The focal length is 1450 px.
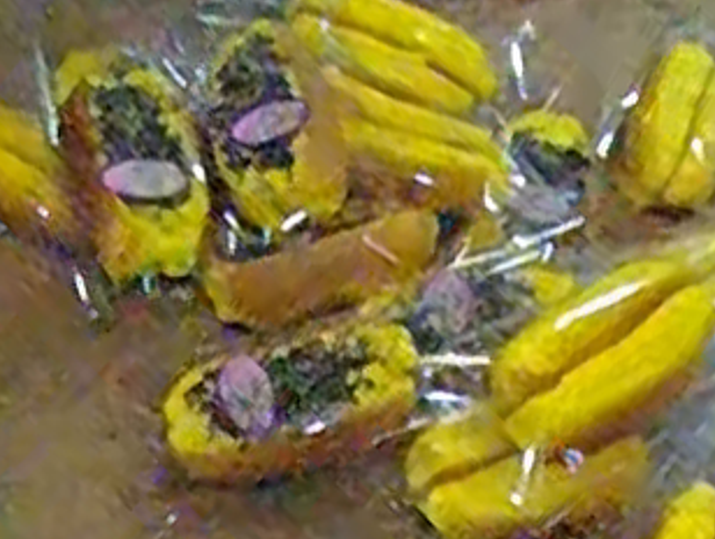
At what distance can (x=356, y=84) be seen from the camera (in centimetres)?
79.4

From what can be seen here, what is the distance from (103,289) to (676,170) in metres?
0.347

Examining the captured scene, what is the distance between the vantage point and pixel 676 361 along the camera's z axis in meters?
0.714

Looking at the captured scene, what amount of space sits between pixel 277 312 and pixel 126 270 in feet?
0.284

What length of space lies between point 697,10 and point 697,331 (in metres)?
0.416

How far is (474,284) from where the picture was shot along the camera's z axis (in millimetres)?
754

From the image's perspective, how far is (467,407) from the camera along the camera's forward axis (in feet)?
2.283

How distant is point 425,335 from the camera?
0.744 m

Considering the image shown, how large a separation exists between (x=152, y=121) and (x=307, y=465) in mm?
209

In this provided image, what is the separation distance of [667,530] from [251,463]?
196mm

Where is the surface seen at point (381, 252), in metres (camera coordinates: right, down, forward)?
(0.013, -0.009, 0.755)

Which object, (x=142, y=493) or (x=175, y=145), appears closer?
(x=142, y=493)

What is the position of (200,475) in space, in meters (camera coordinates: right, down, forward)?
(-0.073, 0.095, 0.669)

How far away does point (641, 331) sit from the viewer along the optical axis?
709 millimetres

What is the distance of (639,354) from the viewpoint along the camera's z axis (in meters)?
0.708

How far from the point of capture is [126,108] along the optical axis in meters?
0.772

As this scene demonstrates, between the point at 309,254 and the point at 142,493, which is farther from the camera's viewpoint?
the point at 309,254

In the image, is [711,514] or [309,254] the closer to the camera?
[711,514]

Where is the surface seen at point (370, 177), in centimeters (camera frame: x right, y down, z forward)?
(0.7, -4.7, 75.4)

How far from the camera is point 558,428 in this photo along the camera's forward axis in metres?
0.695

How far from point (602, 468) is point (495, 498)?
5.5 centimetres
